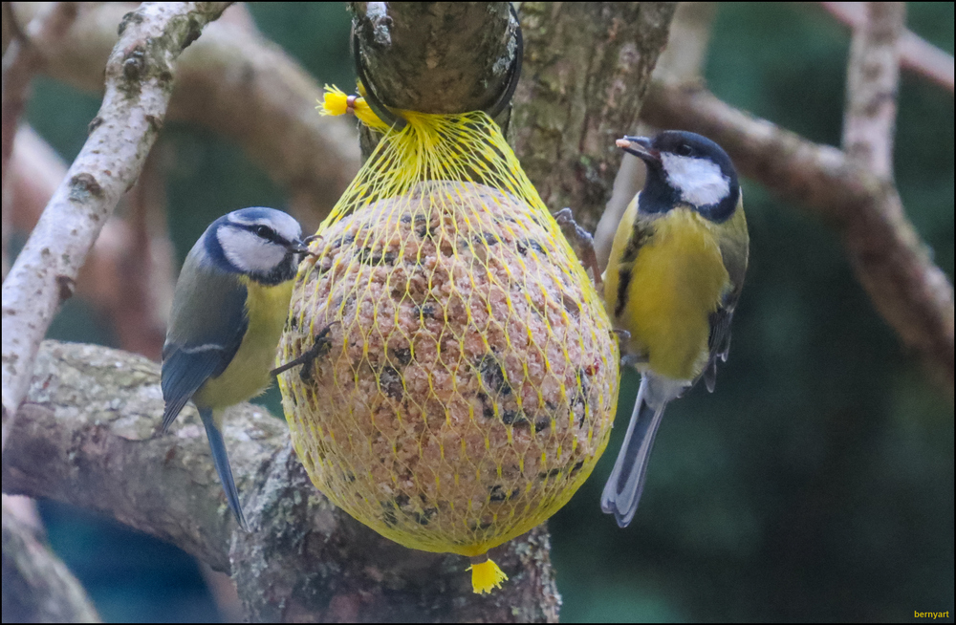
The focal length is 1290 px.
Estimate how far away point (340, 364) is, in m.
0.330
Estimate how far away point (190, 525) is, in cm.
43.2
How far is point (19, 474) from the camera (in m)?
0.451
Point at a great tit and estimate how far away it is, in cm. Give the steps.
Location: (673, 288)
Opposite edges: (624, 526), (699, 136)
Apparent size = √((699 - 624)² + (526 - 136)²) = 397 px
Physical size ≈ 13.0 cm
Distance from the camera = focal length × physical size / apparent size = 1290 × 13.0 / 397 = 42.2 cm
